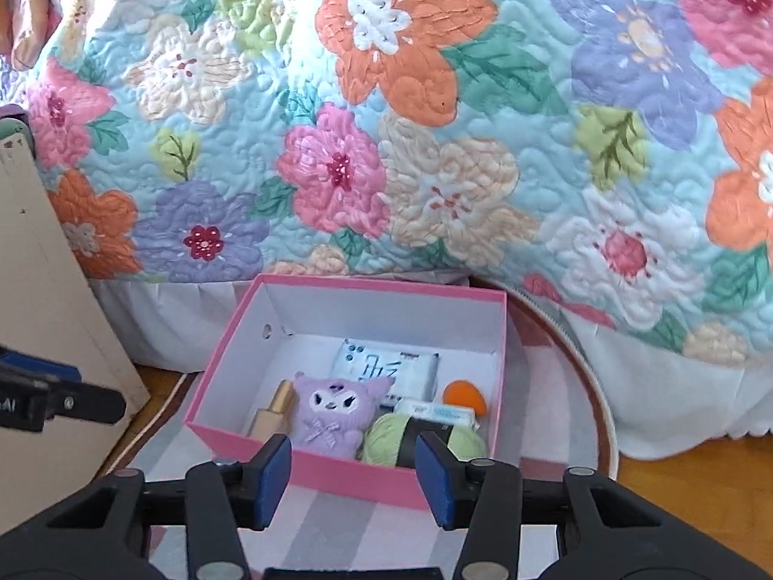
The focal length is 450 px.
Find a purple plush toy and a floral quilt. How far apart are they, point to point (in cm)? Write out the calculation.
Purple plush toy: pixel (333, 411), depth ≈ 43.9 cm
Floral quilt: pixel (418, 105), depth ≈ 32.3 cm
Offset across the image ≈ 26.6 cm
Depth offset = 43.9 − 32.3 = 11.6 cm
Total distance = √(offset across the image² + depth offset²) = √(26.6² + 11.6²) = 29.0 cm
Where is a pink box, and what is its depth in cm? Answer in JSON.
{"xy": [237, 438], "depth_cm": 39.8}
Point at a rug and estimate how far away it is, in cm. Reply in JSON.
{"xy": [345, 535], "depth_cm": 42.2}
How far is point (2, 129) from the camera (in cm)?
39.0
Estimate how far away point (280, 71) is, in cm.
43.2
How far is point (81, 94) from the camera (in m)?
0.398
